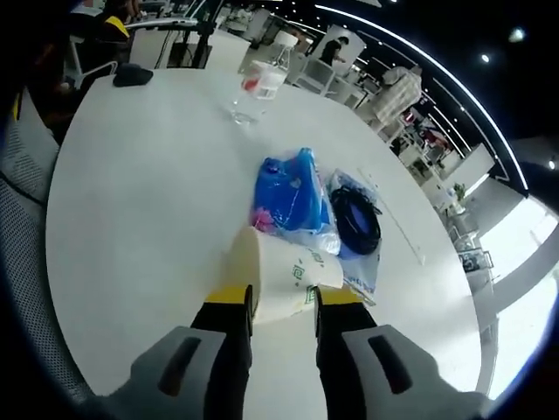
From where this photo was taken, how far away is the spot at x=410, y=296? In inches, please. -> around 9.9 inches
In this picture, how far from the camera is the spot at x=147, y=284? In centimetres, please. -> around 11.0 centimetres
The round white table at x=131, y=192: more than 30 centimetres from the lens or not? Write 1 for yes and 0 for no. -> 0
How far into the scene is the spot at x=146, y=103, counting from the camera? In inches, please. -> around 8.6 inches
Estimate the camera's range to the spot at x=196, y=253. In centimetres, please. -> around 14.8 centimetres
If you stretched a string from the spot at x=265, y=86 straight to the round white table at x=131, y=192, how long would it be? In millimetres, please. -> around 230 millimetres
